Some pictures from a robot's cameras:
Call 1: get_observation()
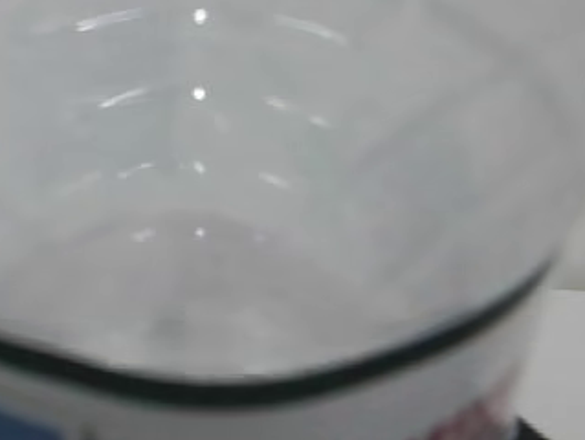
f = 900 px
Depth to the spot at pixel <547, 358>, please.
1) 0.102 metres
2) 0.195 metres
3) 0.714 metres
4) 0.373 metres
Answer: 4) 0.373 metres
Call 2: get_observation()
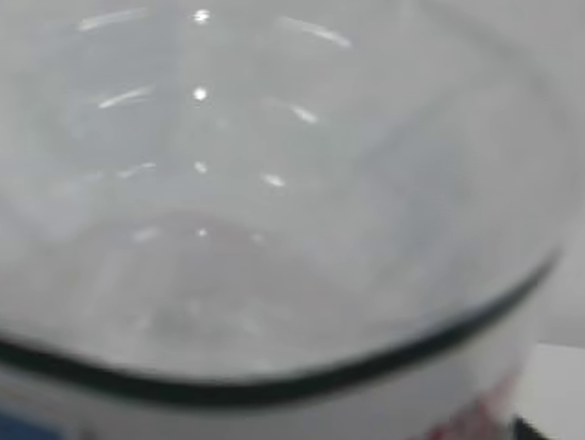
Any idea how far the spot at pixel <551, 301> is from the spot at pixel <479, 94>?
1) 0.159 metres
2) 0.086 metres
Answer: 2) 0.086 metres
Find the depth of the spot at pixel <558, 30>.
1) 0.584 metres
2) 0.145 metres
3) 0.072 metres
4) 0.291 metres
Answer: 4) 0.291 metres
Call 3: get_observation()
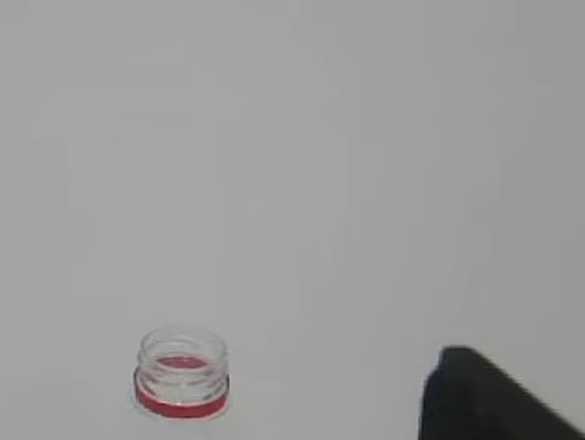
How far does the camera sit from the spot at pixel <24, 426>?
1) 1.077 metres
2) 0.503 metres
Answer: 2) 0.503 metres
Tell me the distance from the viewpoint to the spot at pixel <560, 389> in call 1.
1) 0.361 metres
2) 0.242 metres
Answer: 1) 0.361 metres
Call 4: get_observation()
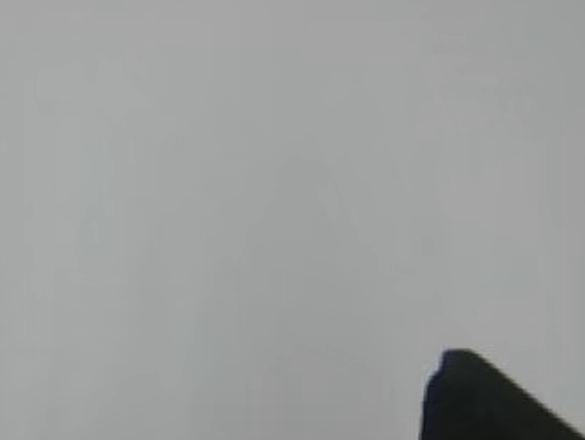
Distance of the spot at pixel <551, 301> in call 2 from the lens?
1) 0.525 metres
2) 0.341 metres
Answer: 2) 0.341 metres
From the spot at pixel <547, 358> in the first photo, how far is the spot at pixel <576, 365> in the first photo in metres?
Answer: 0.011 metres
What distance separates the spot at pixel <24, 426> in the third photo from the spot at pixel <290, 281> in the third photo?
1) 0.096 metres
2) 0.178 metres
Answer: 2) 0.178 metres
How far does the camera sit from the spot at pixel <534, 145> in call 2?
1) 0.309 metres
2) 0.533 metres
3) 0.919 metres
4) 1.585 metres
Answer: 1) 0.309 metres
